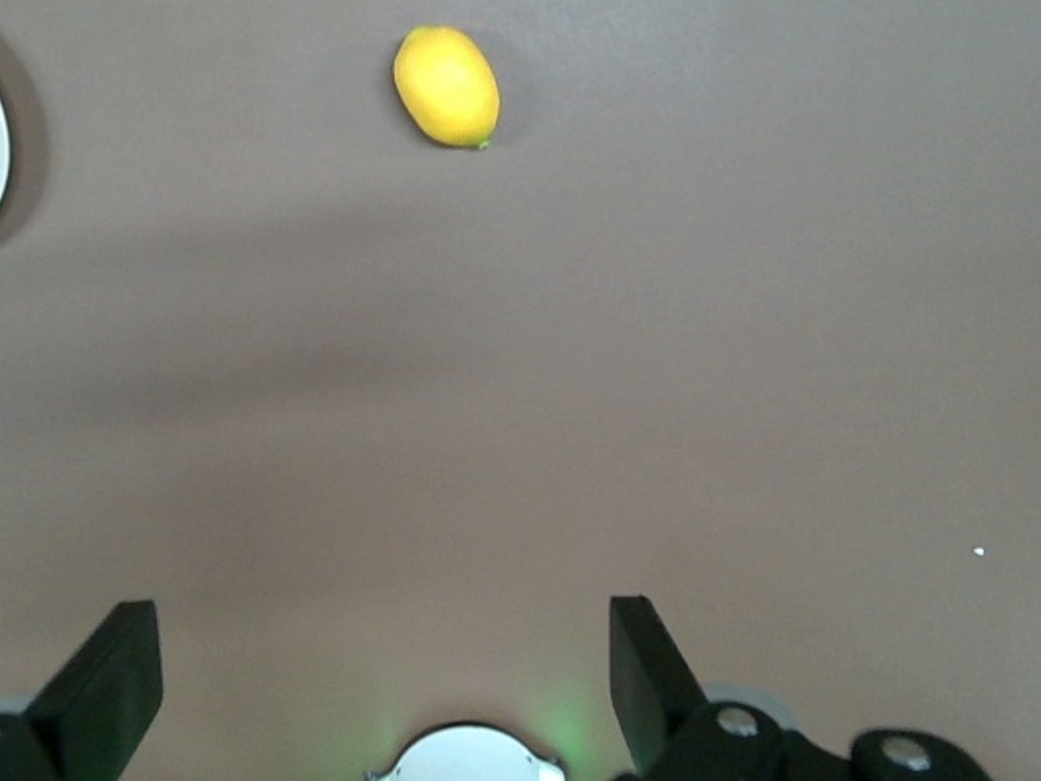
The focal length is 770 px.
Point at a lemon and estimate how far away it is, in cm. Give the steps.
Pixel: (447, 88)
Edge pixels: (446, 26), (446, 143)
Size in the image = 143 − 26 = 117 px
Physical size ≈ 7.7 cm
Distance from the camera = focal length × physical size / size in the image = 770 × 7.7 / 117 = 50.7 cm
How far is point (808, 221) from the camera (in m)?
0.597
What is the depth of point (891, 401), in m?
0.641
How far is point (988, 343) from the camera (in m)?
0.627
